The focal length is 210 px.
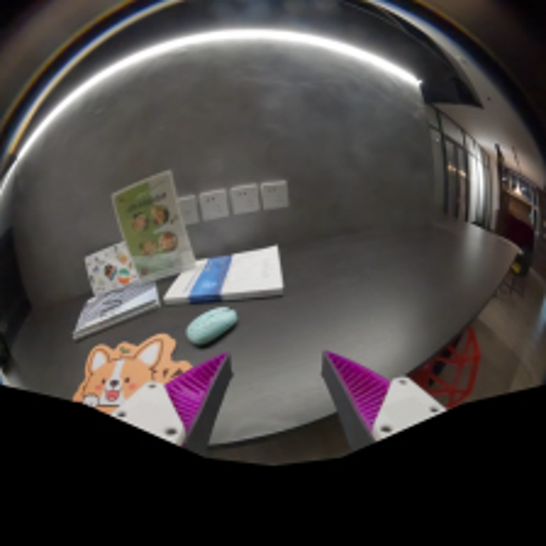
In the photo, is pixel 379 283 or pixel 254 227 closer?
pixel 379 283

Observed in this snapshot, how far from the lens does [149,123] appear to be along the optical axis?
0.475 m

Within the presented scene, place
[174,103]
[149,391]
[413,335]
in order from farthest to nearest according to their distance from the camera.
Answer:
[174,103] > [413,335] > [149,391]

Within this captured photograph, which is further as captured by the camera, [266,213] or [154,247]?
[266,213]

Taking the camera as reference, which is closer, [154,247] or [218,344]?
[218,344]

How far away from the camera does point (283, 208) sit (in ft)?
2.385

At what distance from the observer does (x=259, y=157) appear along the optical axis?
634 millimetres

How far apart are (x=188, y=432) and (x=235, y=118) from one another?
2.489 feet

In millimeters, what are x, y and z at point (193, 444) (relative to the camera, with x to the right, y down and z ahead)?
(-34, 75, 63)

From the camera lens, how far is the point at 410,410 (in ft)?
0.204

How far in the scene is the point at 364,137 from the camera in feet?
2.230

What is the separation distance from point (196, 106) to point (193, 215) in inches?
15.35

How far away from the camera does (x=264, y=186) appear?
2.213ft

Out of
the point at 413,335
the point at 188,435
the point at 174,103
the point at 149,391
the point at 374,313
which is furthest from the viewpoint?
the point at 174,103

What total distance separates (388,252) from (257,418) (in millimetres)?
632

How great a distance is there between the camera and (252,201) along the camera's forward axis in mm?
687

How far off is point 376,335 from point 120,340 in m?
0.536

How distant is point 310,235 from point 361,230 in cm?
24.8

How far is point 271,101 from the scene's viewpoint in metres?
0.552

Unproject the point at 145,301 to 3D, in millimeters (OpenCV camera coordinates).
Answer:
(-349, 78, 502)

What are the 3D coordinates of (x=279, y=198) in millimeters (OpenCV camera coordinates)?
(20, -254, 707)

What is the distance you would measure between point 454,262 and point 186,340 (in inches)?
31.78

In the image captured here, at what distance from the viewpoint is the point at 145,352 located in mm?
342
